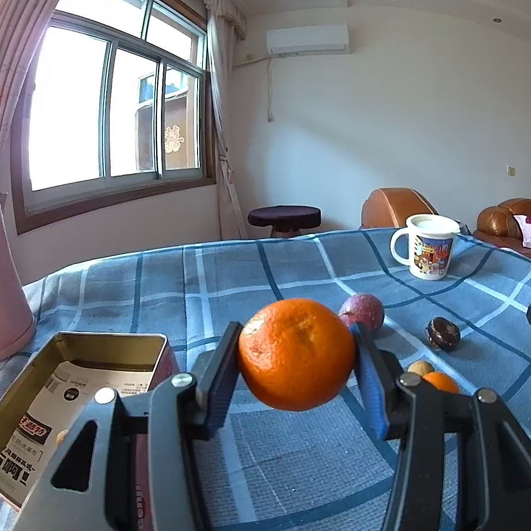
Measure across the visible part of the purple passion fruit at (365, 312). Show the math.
Real size ≈ 4.9 cm
Edge pixels: (341, 305), (384, 318)
Size in pixels = √((384 - 341)² + (318 - 305)²) = 45 px
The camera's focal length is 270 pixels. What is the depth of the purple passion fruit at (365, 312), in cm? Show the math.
Distance from the camera = focal length · real size / size in pixels = 270 · 4.9 / 45 = 29.4 cm
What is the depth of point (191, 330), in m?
0.30
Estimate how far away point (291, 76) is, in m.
2.17
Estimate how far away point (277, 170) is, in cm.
249.9
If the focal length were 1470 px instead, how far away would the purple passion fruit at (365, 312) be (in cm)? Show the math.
Distance from the camera = focal length · real size / size in pixels = 1470 · 4.9 / 45 = 160.1 cm
